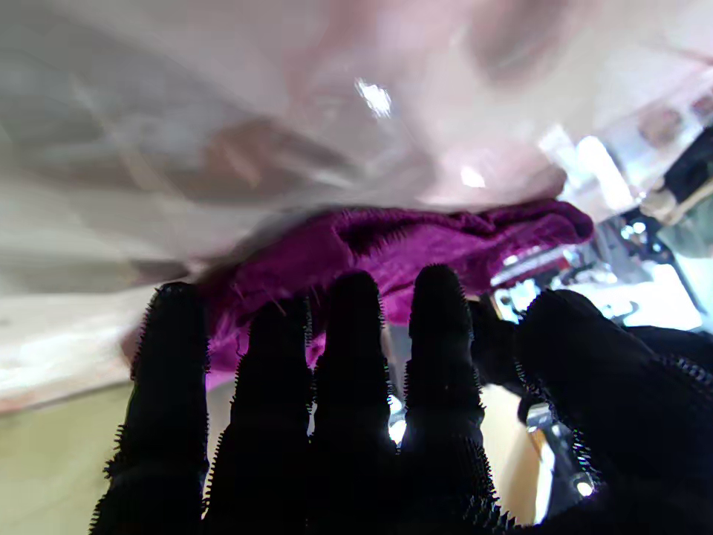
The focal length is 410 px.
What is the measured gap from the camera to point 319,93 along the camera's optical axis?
7.6 cm

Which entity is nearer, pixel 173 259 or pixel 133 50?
pixel 133 50

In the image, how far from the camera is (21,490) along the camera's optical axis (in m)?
0.20

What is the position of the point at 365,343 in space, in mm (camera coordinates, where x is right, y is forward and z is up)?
(2, 105, -20)

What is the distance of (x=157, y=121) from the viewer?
0.07m

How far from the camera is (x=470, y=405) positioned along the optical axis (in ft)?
0.32

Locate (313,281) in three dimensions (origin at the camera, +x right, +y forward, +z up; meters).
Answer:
(-0.013, 0.122, -0.004)

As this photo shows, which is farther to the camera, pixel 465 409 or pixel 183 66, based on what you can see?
pixel 465 409

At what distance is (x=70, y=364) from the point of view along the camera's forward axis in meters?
0.18

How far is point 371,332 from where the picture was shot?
108 millimetres

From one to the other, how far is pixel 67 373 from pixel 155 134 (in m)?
0.18

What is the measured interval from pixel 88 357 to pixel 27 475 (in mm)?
84

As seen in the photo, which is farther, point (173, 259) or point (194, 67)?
point (173, 259)

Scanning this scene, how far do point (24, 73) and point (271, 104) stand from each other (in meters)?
0.04

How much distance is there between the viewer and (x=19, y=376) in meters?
0.17

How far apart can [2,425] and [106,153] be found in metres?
0.22

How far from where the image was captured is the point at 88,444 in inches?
9.29
